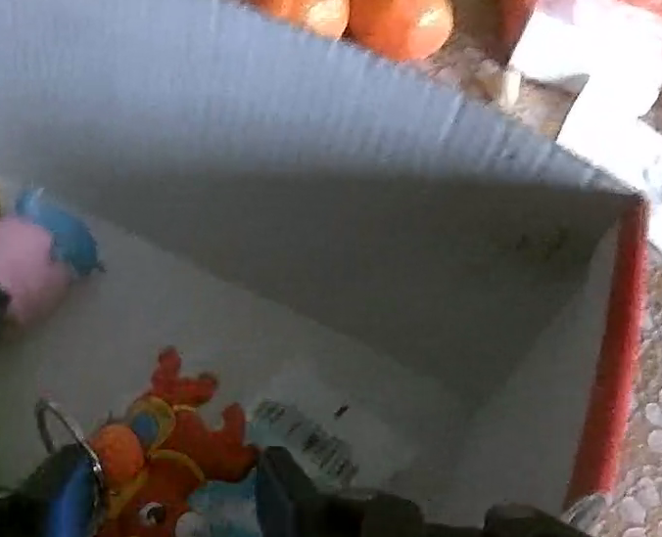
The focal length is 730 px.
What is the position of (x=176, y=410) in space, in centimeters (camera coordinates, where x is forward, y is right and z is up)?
(14.8, -3.2, -3.0)

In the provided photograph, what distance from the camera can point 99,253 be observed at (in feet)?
0.81

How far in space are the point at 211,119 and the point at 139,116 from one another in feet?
0.08

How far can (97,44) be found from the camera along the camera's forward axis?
203mm

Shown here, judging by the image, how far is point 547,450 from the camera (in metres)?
0.15

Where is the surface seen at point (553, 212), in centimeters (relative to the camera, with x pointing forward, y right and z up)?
(18.6, 5.9, 1.5)

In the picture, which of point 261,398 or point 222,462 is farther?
point 261,398

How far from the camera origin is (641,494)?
247 millimetres

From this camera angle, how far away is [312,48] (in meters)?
0.18

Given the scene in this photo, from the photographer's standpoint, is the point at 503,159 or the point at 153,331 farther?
the point at 153,331

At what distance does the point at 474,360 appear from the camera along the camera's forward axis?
23.2 cm

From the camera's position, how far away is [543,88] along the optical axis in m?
0.39

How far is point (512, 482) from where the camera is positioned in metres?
0.16

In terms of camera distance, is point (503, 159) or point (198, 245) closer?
point (503, 159)

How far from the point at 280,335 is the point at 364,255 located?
1.71 inches

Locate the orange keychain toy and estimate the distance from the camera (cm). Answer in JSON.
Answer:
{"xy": [165, 471], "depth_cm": 13.9}

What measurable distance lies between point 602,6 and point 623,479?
0.770ft

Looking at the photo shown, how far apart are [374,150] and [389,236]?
0.093 ft
